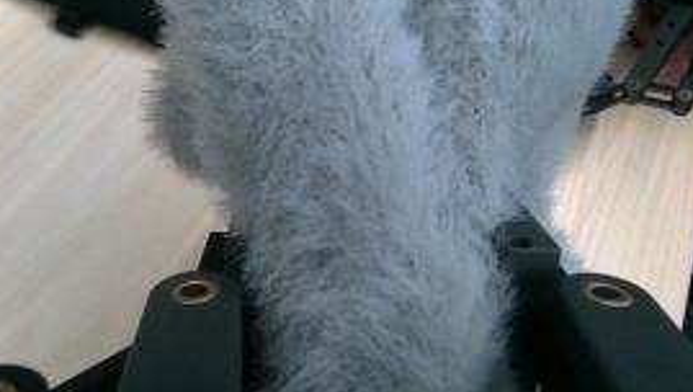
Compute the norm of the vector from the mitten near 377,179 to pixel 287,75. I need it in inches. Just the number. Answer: 0.7
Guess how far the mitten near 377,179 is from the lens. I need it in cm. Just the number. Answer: 7.5
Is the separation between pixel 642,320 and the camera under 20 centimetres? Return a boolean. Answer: true
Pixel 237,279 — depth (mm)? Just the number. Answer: 80
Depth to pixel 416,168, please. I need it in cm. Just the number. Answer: 7.8
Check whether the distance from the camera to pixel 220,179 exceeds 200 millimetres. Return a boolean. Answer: false
